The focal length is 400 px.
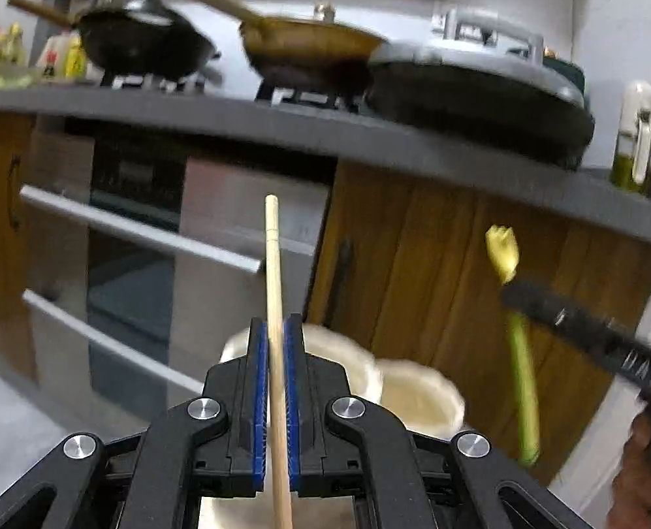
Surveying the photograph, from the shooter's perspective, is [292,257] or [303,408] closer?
[303,408]

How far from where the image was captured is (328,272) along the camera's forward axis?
19.27 inches

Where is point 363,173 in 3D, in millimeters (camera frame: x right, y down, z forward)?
(45, -104, 453)

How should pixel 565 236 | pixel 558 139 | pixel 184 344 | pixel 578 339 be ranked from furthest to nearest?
pixel 184 344, pixel 565 236, pixel 558 139, pixel 578 339

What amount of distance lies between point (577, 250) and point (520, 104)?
0.18 metres

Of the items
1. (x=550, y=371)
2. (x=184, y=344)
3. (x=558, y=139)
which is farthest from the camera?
(x=184, y=344)

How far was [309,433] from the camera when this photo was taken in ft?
0.26

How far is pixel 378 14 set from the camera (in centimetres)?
89.4

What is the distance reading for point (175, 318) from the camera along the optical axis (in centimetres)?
57.6

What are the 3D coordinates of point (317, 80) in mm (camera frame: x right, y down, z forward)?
(-9, -317, 645)

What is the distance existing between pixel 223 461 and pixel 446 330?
1.446 feet

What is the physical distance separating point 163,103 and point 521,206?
459mm

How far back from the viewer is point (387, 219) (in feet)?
1.51

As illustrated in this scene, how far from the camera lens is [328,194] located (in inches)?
18.48

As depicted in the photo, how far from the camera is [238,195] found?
497 mm

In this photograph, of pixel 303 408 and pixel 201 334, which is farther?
pixel 201 334

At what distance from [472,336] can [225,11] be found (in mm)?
565

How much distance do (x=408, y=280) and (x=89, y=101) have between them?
1.706 ft

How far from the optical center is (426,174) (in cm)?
40.9

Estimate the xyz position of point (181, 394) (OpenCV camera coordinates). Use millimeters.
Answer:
(-233, 219, 612)

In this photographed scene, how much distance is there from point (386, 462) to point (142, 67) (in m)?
0.98

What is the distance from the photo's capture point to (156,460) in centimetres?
6.3

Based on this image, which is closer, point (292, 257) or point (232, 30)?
point (292, 257)
